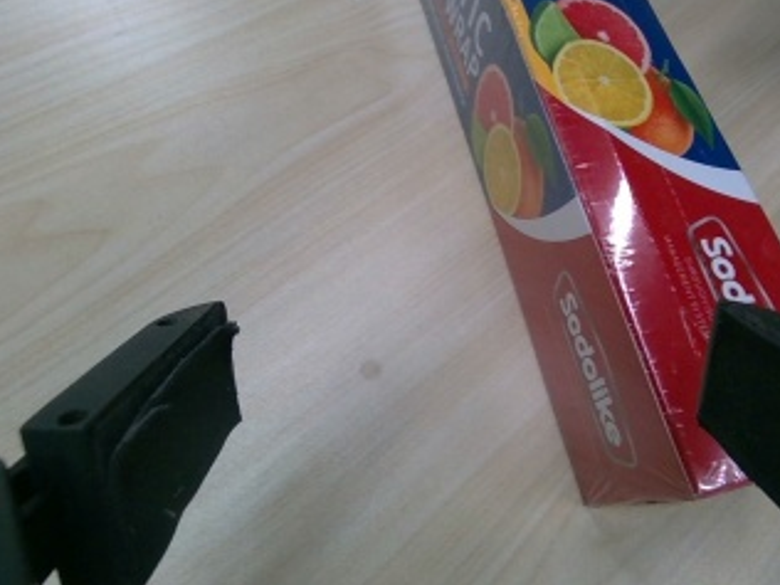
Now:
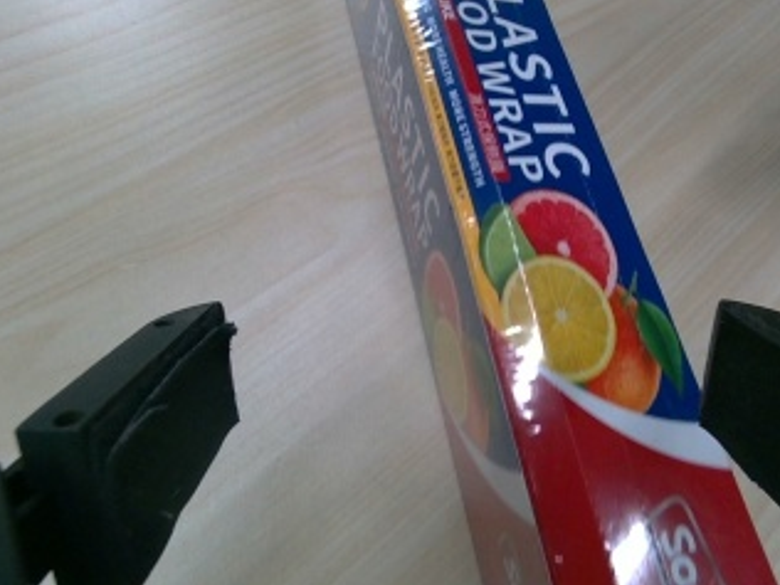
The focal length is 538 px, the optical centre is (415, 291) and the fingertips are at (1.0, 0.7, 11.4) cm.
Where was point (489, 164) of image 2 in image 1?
out of view
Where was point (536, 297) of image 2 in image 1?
[582, 66]
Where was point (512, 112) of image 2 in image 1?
out of view
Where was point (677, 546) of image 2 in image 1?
[716, 250]
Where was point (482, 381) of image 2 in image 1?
[536, 147]
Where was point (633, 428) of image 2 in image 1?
[673, 165]
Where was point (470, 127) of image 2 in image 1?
out of view
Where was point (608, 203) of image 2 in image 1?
[639, 10]
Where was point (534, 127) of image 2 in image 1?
out of view
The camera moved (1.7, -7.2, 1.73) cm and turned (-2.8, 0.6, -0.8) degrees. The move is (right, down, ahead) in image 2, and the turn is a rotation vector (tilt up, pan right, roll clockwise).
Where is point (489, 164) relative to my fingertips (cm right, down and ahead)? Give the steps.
Match in image 1: out of view, so can't triangulate
Depth by eye ≈ 14.2 cm
Right of the camera = (x − centre x) × depth / focal length = (489 − 415) × 14.2 / 538 = 2.0 cm
Down from the camera = (y − centre y) × depth / focal length = (164 − 291) × 14.2 / 538 = -3.4 cm
From the fingertips = (right, down, depth) − fingertips = (2.0, -3.4, 14.2) − (1.0, 0.7, 11.4) = (1.0, -4.1, 2.8) cm
If I closed now, would that point be between the fingertips? no
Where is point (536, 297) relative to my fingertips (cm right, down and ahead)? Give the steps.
Match in image 1: (582, 66)
Lens distortion: small
With the camera's turn undone = (582, 66) rotated by (2.8, -0.6, 0.8) degrees = (583, 38)
Parallax in y = 38 − 297 = -259 px
Pixels from centre = 38 − 291 = -253 px
Depth = (focal length × move down − pixels from centre × move ahead) / parallax = (538 × (-7.2) − (-253) × 1.73) / (-259) = (-3873.6 − (-437.69)) / (-259) = -3435.91 / (-259) = 13.3 cm
Right of the camera = (x − centre x) × depth / focal length = (536 − 415) × 13.3 / 538 = 3.0 cm
Down from the camera = (y − centre y) × depth / focal length = (297 − 291) × 13.3 / 538 = 0.1 cm
From the fingertips = (right, down, depth) − fingertips = (3.0, 0.1, 13.3) − (1.0, 0.7, 11.4) = (2.0, -0.6, 1.9) cm
If I closed now, would that point be between the fingertips? no
